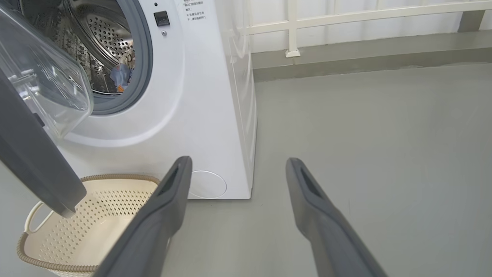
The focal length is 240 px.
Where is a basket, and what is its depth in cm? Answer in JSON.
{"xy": [67, 247], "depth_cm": 55.0}
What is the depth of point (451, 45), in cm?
104.4
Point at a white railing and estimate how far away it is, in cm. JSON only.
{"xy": [293, 24], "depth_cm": 111.3}
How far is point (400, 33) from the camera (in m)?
1.188
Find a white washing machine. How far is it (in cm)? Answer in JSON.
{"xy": [137, 8], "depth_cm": 37.6}
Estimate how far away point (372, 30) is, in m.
1.201
